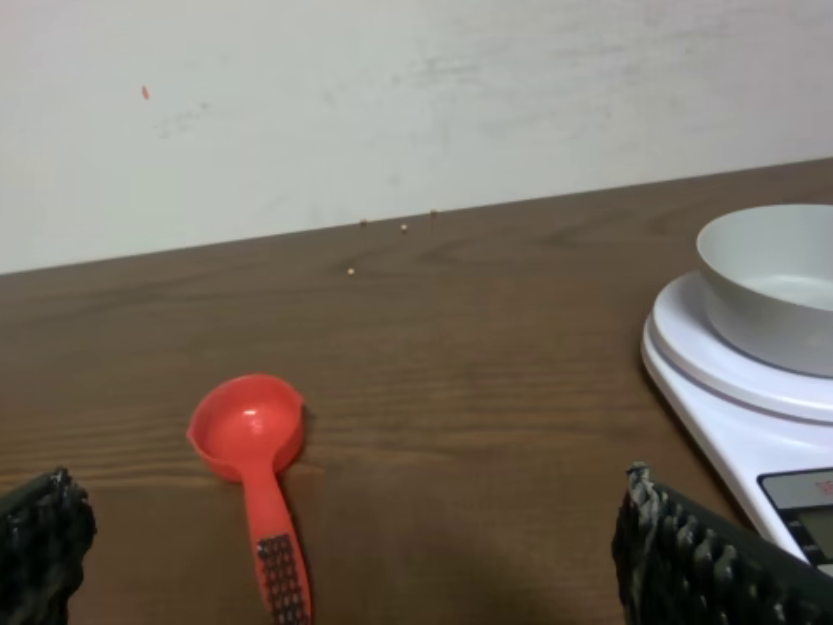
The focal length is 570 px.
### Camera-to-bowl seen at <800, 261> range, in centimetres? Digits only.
33.0

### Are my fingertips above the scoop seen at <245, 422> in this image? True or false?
False

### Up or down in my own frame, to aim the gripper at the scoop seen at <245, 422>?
down

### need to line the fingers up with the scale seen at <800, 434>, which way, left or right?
right

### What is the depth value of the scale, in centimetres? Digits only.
26.2

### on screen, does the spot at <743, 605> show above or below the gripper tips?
Below

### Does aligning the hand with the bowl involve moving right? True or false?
True

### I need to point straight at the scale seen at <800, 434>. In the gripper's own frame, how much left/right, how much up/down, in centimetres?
20.9 to the right / 9.5 down

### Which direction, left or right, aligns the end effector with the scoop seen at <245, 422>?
left

